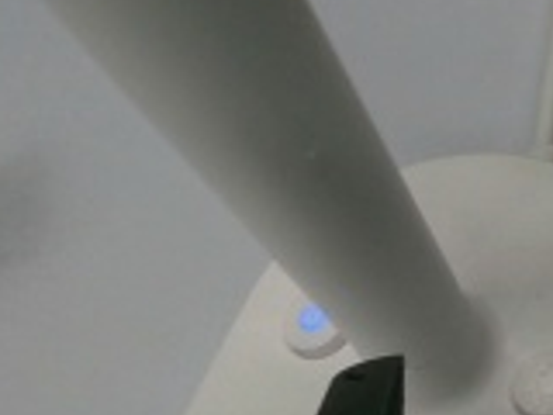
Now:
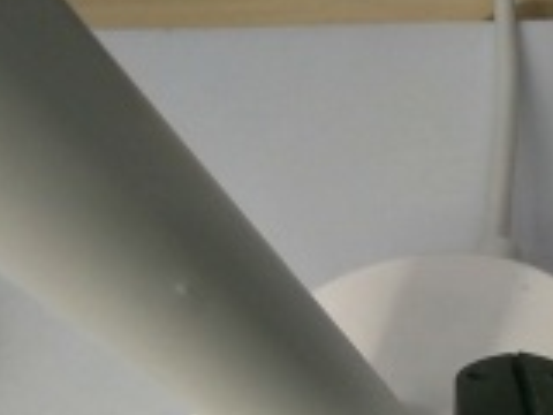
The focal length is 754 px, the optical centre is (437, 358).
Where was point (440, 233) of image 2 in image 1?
[489, 137]
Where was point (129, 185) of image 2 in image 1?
[279, 56]
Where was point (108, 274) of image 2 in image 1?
[250, 137]
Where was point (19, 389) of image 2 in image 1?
[68, 258]
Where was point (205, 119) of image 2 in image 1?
hidden
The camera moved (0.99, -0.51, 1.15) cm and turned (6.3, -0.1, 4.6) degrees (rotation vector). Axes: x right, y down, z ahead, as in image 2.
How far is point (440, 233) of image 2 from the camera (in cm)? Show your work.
Same point in image 1: (489, 137)
Lens distortion: small
Corrected for the turn = (489, 137) rotated by (-6.3, 0.1, -4.6) degrees = (475, 221)
Disparity in x = 475 - 440 = 35 px
Pixels from centre = 475 - 437 = 38 px
Depth = (focal length * move right - pixels from centre * move ahead) / disparity = (754 * 0.99 - 38 * 1.15) / 35 = (746.46 - 43.7) / 35 = 702.76 / 35 = 20.1 cm
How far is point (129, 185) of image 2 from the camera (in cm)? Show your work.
Same point in image 1: (279, 56)
Lens distortion: small
Corrected for the turn = (279, 56) rotated by (-6.3, 0.1, -4.6) degrees = (266, 161)
Disparity in x = 266 - 129 = 137 px
Pixels from centre = 266 - 437 = -171 px
Depth = (focal length * move right - pixels from centre * move ahead) / disparity = (754 * 0.99 - (-171) * 1.15) / 137 = (746.46 - (-196.65)) / 137 = 943.11 / 137 = 6.9 cm
